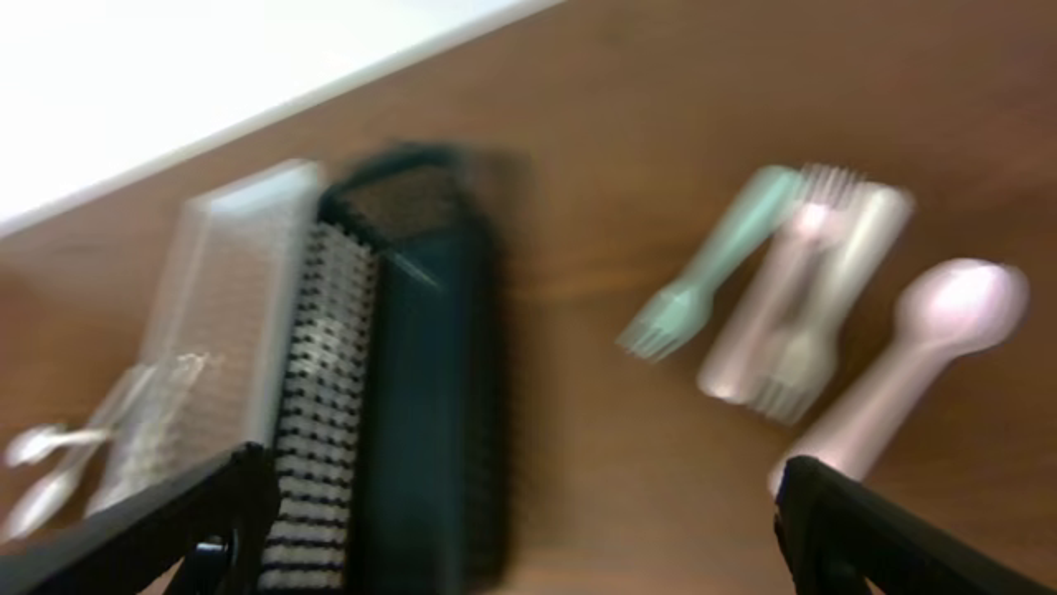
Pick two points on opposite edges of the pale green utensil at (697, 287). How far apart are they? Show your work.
True span ≈ 15.9 cm
Opposite edges: (640, 356), (795, 170)
Apparent span = √((795 - 640)² + (356 - 170)²) = 242 px
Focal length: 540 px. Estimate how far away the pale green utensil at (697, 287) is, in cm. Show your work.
Distance from the camera = focal length × true span / apparent span = 540 × 15.9 / 242 = 35.5 cm
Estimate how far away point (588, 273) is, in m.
0.374
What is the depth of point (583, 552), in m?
0.295
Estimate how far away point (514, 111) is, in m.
0.476
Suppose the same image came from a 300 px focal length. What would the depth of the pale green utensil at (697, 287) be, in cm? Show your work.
Distance from the camera = focal length × true span / apparent span = 300 × 15.9 / 242 = 19.7 cm
